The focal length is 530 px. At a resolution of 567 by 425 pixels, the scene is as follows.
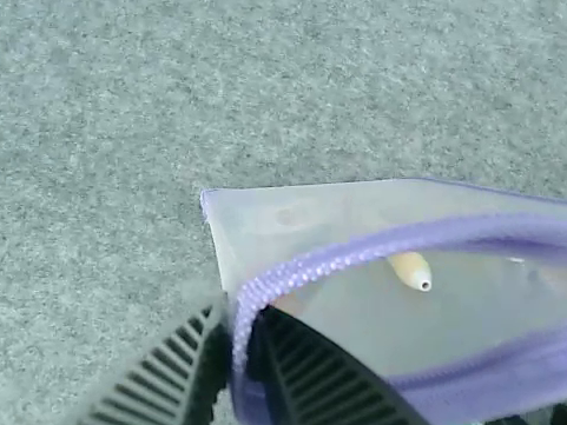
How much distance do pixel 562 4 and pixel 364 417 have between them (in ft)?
1.23

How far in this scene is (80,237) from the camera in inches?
11.91

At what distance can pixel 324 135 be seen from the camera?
1.083 feet

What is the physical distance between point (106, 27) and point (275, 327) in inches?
11.22

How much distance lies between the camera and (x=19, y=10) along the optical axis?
0.34 m

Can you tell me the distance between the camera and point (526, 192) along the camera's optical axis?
1.083 ft

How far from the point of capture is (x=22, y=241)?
0.30 meters

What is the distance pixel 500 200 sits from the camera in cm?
32.2

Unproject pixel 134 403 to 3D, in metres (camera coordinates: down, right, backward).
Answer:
(0.033, -0.026, -0.092)

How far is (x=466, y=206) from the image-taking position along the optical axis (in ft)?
1.02

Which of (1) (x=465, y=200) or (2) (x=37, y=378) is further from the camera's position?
(1) (x=465, y=200)

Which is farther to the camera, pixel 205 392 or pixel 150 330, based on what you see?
pixel 150 330

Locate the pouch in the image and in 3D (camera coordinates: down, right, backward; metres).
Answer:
(428,296), at (0.043, 0.075, -0.276)

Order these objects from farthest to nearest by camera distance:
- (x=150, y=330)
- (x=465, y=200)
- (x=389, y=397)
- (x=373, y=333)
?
(x=465, y=200) > (x=150, y=330) > (x=373, y=333) > (x=389, y=397)

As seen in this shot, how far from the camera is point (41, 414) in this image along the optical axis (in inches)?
10.87

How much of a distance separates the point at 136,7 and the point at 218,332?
11.32 inches

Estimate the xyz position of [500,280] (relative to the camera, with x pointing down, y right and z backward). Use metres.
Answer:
(0.036, 0.114, -0.283)

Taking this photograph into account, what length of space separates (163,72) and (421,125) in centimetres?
16.5
